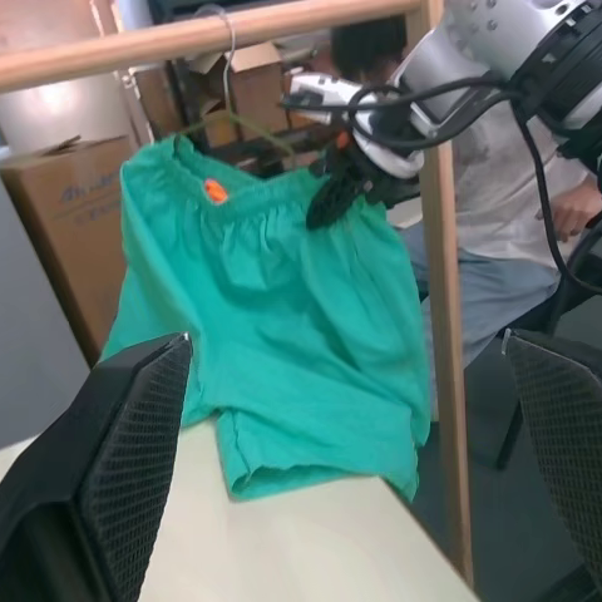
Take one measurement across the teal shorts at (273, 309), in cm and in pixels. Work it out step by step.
True size ≈ 27.0 cm
Edge pixels: (253, 498), (288, 173)
Size in pixels = √((288 − 253)² + (498 − 173)²) = 327 px
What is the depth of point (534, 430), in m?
0.095
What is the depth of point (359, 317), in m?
0.426
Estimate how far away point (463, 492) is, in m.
0.779
